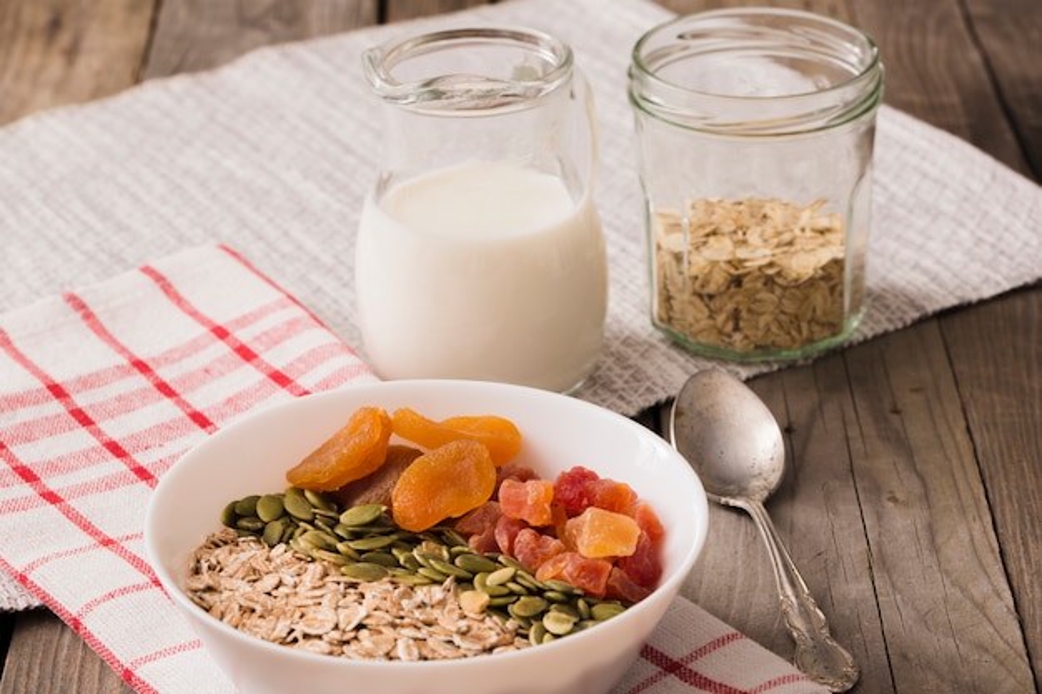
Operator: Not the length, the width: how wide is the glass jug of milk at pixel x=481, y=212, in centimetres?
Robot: 7.4 centimetres.
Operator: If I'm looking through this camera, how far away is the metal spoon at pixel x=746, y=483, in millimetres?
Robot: 724 millimetres.
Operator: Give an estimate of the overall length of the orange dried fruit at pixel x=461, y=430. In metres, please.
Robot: 0.036 metres.
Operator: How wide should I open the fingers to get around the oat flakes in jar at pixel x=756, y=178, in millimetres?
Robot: 75 millimetres.
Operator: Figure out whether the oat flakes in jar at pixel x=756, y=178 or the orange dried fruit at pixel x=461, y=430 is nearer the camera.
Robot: The orange dried fruit.
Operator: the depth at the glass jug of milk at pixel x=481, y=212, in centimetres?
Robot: 76.3 centimetres.
